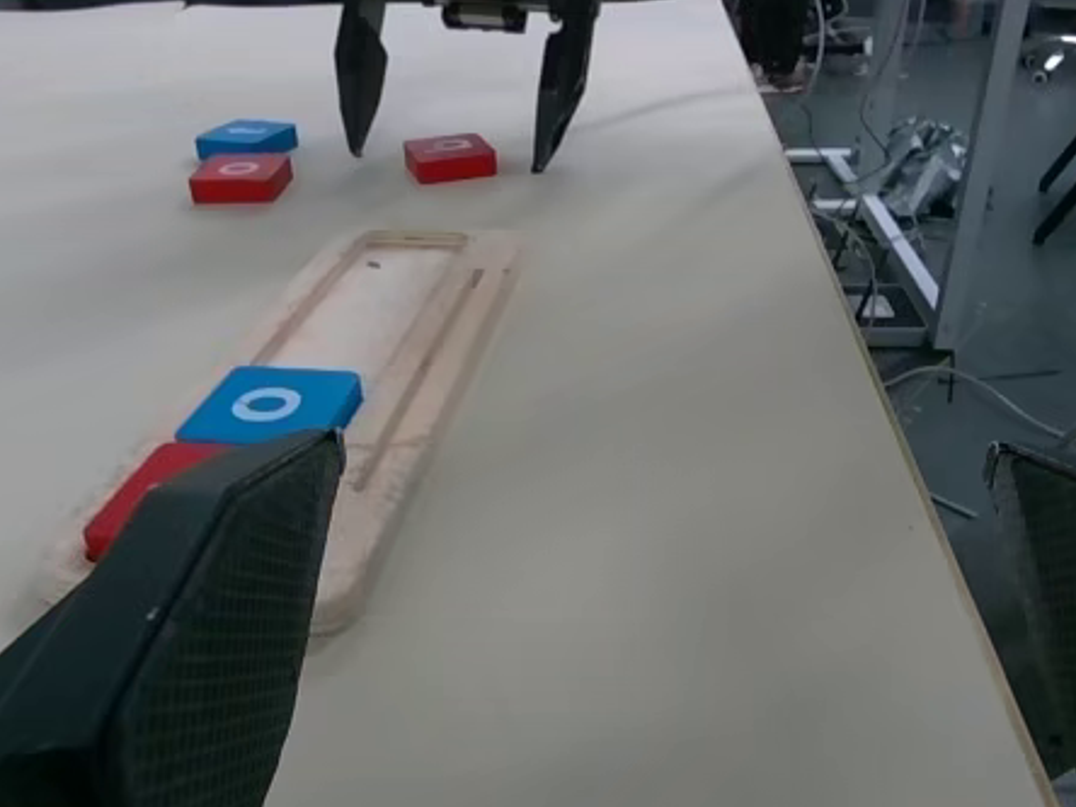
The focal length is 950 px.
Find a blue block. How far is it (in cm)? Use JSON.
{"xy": [262, 403], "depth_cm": 19.4}
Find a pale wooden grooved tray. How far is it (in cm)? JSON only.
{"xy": [396, 306], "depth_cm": 24.5}
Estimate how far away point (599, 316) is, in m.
0.252
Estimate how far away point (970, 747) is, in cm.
13.0
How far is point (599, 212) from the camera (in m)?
0.318
